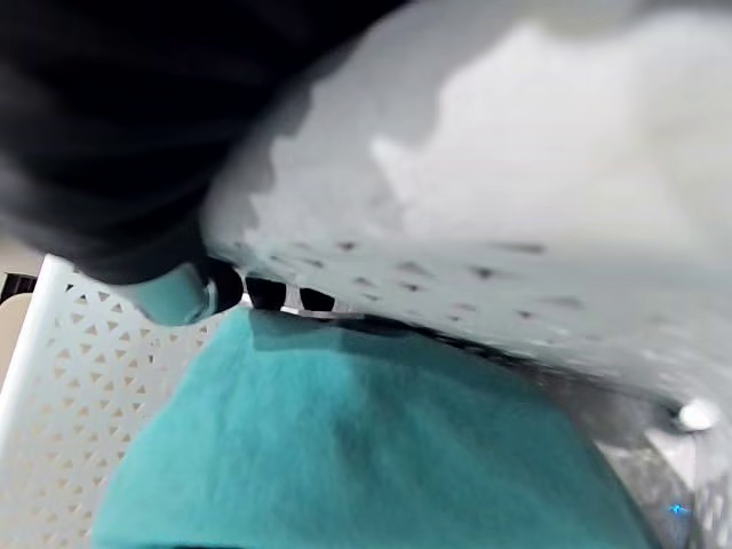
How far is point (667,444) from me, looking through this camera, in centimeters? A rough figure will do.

The camera is 13 cm from point (667,444).

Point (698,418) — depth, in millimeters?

I'd estimate 108 mm.

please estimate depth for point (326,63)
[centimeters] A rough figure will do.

5 cm or so.

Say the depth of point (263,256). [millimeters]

Maybe 77 mm.

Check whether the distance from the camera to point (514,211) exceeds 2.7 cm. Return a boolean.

True

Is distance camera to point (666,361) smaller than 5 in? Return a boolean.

True

